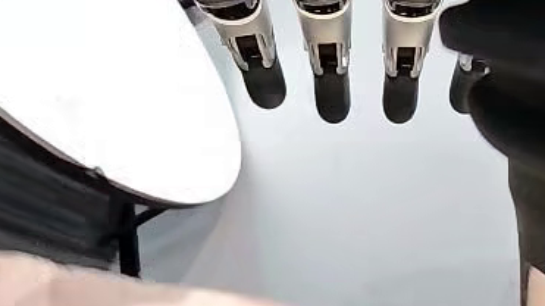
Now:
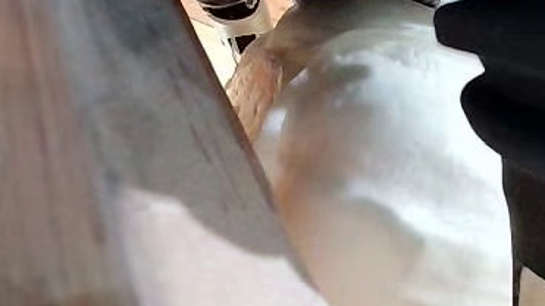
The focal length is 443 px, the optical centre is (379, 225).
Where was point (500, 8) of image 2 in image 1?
on the gripper
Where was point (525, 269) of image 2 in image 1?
on the gripper
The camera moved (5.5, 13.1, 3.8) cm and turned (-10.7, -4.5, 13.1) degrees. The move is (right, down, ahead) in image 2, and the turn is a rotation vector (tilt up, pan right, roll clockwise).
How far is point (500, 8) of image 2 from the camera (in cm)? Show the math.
Same point in image 1: it moves with the camera, so can't triangulate
Depth by eye ≈ 5.2 cm
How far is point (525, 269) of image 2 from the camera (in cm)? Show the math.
Same point in image 1: it moves with the camera, so can't triangulate
Depth by eye ≈ 7.0 cm
